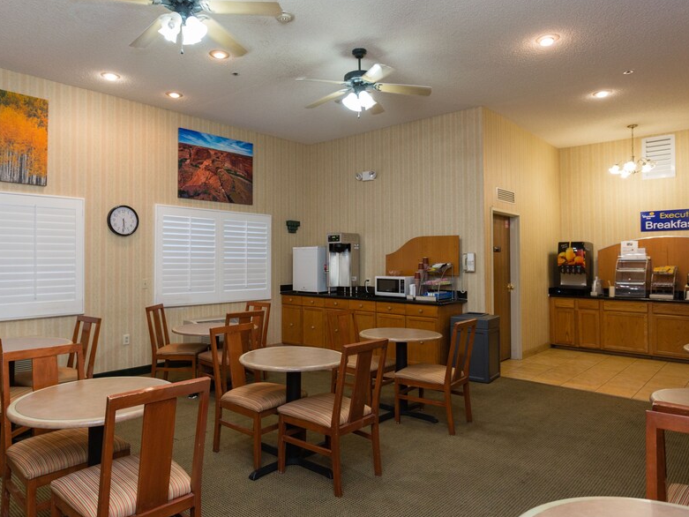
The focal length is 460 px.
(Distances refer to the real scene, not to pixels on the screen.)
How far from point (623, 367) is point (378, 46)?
552 centimetres

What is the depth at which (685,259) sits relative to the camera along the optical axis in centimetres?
728

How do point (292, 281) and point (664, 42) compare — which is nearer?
point (664, 42)

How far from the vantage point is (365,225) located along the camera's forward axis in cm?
732

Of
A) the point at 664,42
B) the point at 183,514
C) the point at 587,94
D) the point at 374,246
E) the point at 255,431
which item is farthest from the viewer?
the point at 374,246

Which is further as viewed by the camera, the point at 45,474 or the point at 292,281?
the point at 292,281

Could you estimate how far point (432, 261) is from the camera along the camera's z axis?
254 inches

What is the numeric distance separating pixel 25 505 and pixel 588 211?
851 centimetres

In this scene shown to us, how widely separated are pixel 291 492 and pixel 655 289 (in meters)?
6.81

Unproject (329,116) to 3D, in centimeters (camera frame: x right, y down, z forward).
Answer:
(-22, -197, 639)

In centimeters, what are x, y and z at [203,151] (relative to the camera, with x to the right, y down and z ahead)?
(-202, -153, 649)

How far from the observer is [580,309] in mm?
7796

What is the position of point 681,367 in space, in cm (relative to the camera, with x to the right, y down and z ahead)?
(466, 151, 669)

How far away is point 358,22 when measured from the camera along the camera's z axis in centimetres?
386

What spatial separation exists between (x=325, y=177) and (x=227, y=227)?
6.57ft

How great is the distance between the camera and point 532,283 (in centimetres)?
745

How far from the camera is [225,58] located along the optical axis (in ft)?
14.7

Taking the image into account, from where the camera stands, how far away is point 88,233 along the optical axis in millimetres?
5305

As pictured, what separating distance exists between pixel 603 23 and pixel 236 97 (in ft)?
12.7

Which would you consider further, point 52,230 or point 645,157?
point 645,157

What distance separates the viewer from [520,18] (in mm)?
3867

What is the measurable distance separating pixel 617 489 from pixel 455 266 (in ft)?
11.3

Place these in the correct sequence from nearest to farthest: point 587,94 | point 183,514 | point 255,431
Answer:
point 183,514, point 255,431, point 587,94
